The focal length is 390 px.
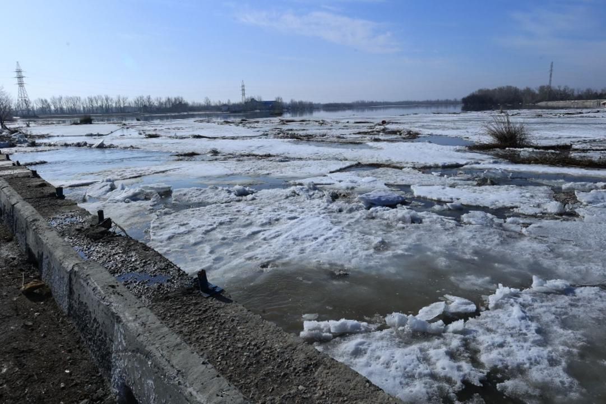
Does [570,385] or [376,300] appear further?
[376,300]

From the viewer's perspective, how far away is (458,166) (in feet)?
42.9

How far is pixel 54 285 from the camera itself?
357cm

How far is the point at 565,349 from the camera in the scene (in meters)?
3.18

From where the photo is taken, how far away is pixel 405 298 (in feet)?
13.5

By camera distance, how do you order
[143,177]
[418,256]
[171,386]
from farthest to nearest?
[143,177] > [418,256] > [171,386]

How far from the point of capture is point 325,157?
16.2 m

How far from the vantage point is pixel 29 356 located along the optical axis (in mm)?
2785

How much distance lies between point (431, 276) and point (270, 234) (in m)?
2.59

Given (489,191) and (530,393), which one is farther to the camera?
(489,191)

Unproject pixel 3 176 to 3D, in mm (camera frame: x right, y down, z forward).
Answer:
(-6728, -572, 8742)

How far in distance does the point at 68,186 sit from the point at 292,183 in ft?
20.5

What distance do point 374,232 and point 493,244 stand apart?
1715mm

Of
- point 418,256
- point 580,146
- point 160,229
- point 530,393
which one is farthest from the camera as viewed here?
point 580,146

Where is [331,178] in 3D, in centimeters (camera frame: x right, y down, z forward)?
(80, -67, 1116)

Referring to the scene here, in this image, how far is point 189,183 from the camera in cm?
1118

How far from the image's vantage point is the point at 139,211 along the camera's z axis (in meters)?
7.73

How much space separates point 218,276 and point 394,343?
2292mm

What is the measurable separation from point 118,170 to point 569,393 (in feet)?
46.0

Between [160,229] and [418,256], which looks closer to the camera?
[418,256]

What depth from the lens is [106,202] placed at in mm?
8562

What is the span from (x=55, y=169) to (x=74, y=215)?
11333mm

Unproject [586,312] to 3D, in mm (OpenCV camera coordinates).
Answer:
(2721, 1057, 3738)
